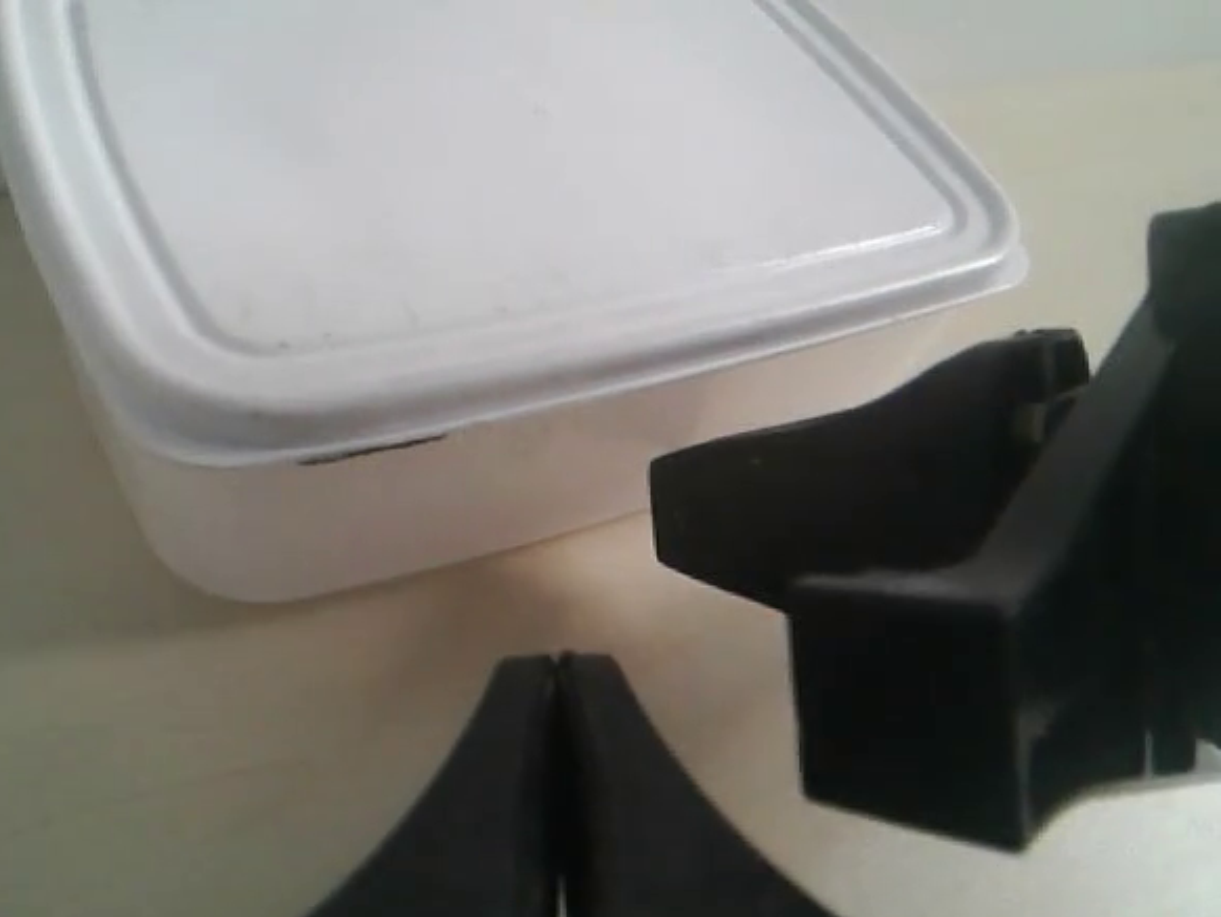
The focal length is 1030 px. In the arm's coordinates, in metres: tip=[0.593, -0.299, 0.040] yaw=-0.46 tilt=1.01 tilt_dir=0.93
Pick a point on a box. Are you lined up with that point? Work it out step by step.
Box: at (487, 273)
Spot straight below the gripper: (444, 879)
Gap right in the picture ≈ -0.009 m, ignoring height (the point only appears right of the landing spot because of the viewpoint)
Gap up in the picture ≈ 0.081 m
Picture right, in the arm's axes = (cos(yaw), sin(yaw)) = (cos(-0.46), sin(-0.46)) = (0.896, -0.444)
Picture up, in the arm's axes = (-sin(yaw), cos(yaw)) = (0.444, 0.896)
Move = gap right * picture right + gap up * picture up = -0.009 * (0.896, -0.444) + 0.081 * (0.444, 0.896) = (0.028, 0.077) m
New position = tip + move = (0.593, -0.299) + (0.028, 0.077) = (0.621, -0.222) m
Distance to move = sqrt(0.028^2 + 0.077^2) = 0.082 m
Lined up (within 0.02 m)? 0.082 >= 0.02, so no
